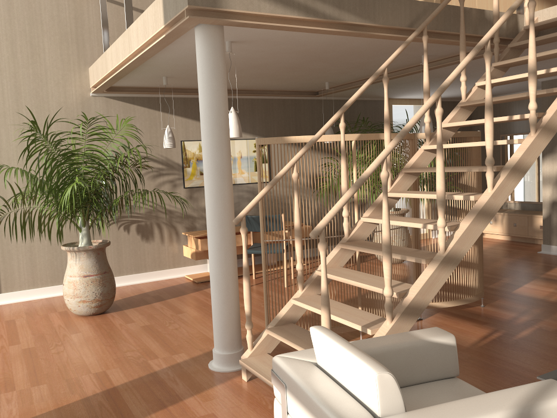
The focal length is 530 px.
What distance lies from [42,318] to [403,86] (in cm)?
533

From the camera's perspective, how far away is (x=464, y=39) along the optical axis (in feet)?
14.4

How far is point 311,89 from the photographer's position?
24.9 feet

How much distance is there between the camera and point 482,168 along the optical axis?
3457 millimetres

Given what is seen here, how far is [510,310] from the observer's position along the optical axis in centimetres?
484

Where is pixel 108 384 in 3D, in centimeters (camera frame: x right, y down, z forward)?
(-116, 120, 360)

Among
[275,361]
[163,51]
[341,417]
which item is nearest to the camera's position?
[341,417]

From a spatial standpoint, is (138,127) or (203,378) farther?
(138,127)

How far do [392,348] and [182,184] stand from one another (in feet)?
16.4

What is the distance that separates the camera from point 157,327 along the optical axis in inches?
191

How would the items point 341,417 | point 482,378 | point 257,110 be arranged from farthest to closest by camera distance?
point 257,110 → point 482,378 → point 341,417

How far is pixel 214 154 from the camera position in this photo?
3.64m

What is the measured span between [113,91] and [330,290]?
354 centimetres

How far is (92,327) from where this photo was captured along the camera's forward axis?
4940 mm

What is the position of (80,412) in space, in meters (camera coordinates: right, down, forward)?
(-1.20, 1.24, 3.20)

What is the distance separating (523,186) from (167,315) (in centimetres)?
647

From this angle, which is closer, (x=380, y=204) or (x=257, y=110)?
(x=380, y=204)

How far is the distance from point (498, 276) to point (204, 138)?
4163mm

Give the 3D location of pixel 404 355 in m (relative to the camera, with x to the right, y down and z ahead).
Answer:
(0.58, 0.68, 2.47)

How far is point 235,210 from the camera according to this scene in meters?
7.41

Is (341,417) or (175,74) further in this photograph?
(175,74)

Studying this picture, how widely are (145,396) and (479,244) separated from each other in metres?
3.20

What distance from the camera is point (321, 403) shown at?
1.93 m
